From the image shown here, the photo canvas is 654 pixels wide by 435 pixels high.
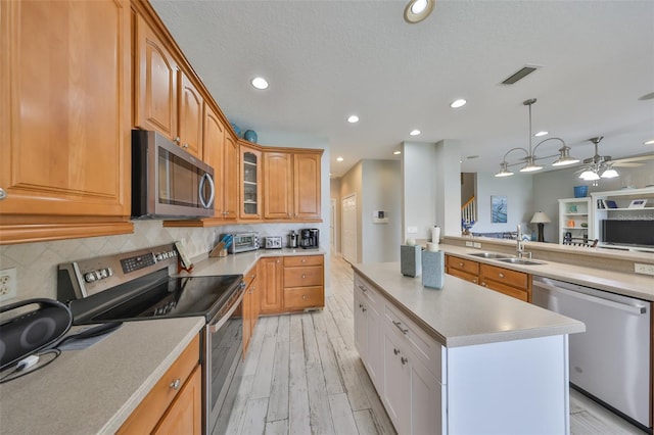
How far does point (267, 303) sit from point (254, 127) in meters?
2.55

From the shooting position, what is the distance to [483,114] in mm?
3035

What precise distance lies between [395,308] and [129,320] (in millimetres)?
1337

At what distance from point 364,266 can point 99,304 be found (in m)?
1.81

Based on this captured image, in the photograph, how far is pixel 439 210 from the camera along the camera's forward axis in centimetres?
416

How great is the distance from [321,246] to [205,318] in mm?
2621

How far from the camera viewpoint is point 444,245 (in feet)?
13.0

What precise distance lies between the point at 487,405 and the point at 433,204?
12.2 ft

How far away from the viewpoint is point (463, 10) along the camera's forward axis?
1.47 meters

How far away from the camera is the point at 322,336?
2592 millimetres

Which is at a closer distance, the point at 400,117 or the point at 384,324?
the point at 384,324

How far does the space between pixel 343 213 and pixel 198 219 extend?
5.61 meters

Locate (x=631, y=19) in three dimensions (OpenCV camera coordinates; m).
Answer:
(2.08, -1.36, 1.54)

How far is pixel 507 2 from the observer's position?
1.41m

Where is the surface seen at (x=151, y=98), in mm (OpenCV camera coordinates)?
(-886, -602, 1139)

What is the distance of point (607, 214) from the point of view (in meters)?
5.39

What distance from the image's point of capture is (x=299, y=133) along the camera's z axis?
3656 millimetres

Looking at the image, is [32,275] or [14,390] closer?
[14,390]

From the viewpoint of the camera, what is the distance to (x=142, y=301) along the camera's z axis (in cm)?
132

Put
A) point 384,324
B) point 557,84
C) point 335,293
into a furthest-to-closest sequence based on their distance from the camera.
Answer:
1. point 335,293
2. point 557,84
3. point 384,324

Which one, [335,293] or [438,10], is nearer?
[438,10]

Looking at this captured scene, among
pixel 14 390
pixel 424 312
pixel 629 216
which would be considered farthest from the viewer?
pixel 629 216

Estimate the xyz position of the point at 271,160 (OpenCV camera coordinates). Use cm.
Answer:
(-82, -83, 330)
